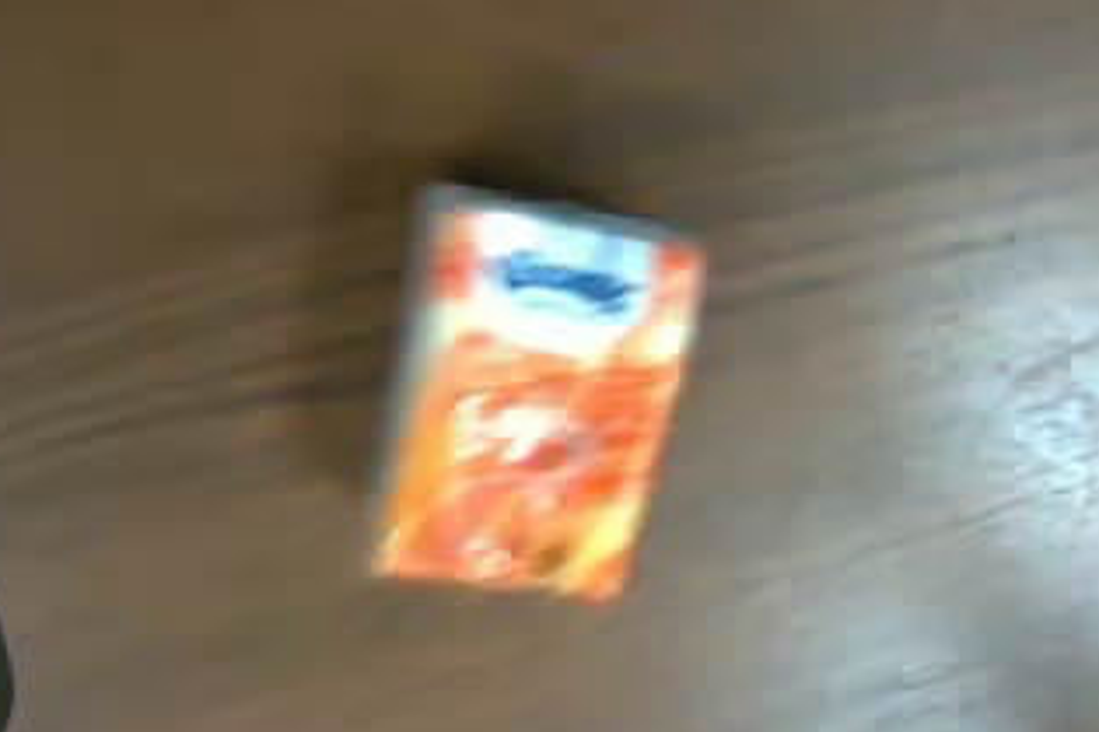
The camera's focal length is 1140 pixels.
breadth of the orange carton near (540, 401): 0.052 m.
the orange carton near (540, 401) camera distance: 0.209 m.
